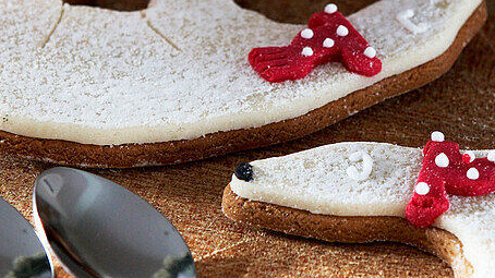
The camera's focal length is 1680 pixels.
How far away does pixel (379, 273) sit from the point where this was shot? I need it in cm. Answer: 36.1 cm
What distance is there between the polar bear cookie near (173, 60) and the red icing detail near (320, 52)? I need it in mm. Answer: 36 mm
